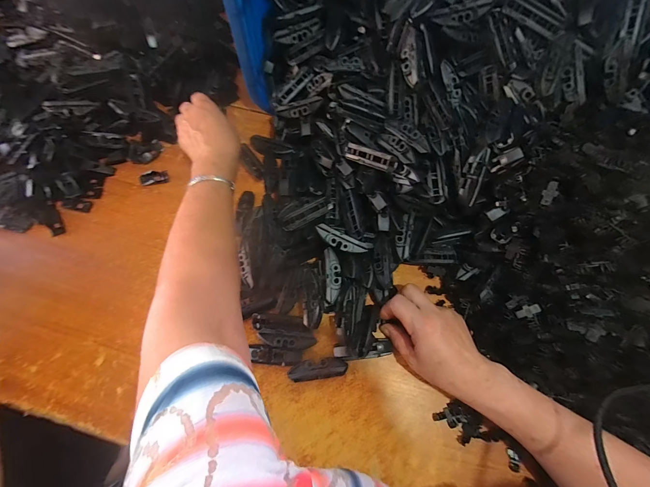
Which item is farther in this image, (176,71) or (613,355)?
(176,71)

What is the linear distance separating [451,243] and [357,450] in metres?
0.281

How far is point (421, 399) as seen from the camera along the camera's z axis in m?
0.348

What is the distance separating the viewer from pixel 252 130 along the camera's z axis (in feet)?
1.613

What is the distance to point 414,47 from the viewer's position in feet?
1.165

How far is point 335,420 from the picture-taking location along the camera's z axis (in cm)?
33.9

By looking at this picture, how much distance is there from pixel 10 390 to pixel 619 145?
748 millimetres

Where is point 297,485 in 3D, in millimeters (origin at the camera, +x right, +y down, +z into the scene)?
(-17, 148, 175)

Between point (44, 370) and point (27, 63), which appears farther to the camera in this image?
point (27, 63)

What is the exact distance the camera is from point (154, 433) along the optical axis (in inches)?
6.81

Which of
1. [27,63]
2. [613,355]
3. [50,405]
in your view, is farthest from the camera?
[27,63]

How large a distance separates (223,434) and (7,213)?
1.621 ft

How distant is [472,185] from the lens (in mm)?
356

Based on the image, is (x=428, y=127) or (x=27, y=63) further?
(x=27, y=63)

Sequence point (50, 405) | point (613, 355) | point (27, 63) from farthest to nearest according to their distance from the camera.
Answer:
point (27, 63) > point (50, 405) > point (613, 355)

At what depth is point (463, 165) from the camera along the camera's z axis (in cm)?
36.3

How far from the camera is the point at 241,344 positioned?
0.263m

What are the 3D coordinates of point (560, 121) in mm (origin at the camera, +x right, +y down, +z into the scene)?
(281, -145, 341)

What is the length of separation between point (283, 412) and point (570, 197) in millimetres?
406

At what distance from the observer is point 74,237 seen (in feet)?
1.367

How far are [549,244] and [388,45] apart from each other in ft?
1.050

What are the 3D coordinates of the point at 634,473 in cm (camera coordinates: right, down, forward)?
(28.2, 21.0, 26.1)
